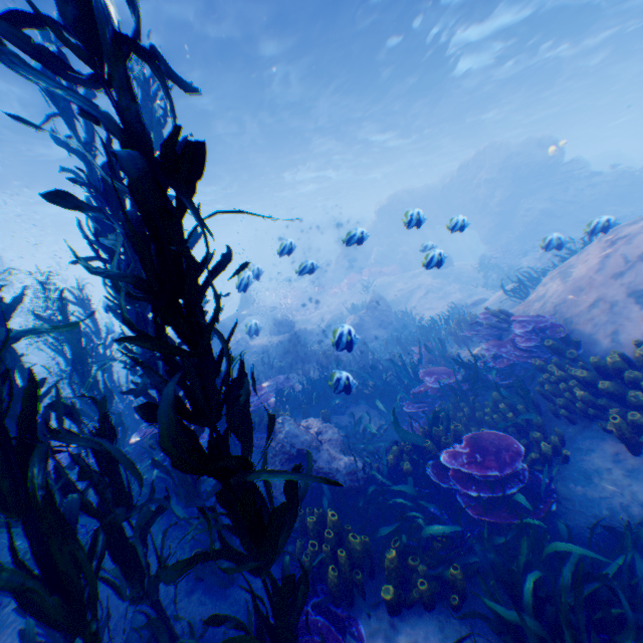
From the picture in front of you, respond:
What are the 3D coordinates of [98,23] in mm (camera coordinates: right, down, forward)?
(-1130, -1512, 1632)

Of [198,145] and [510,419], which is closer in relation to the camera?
[198,145]

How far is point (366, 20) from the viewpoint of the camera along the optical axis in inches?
486

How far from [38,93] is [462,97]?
2305 centimetres

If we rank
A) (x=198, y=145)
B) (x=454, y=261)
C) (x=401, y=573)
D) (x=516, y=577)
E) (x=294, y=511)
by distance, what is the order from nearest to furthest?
(x=198, y=145) < (x=294, y=511) < (x=516, y=577) < (x=401, y=573) < (x=454, y=261)

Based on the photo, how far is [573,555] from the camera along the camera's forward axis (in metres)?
3.26

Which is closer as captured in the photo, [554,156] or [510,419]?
[510,419]

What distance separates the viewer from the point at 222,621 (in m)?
2.35

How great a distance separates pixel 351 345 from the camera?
221 inches

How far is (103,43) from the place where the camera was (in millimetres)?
1666

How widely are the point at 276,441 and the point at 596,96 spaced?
38.4 meters

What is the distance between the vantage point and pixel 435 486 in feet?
16.4

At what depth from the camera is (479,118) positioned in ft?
85.5

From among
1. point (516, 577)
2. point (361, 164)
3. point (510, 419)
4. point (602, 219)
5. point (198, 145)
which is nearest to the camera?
point (198, 145)

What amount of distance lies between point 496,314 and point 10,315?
9282mm

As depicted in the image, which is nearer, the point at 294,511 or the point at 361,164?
the point at 294,511

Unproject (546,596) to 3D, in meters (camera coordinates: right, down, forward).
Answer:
(2.27, 2.78, 3.25)

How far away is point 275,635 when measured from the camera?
2551 millimetres

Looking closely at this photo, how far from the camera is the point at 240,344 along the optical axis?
16.0 m

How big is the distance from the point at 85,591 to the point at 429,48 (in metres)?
20.6

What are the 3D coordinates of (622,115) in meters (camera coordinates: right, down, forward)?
(32.70, -22.44, 34.94)

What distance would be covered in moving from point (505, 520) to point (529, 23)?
67.9ft

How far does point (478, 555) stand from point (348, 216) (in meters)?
72.1
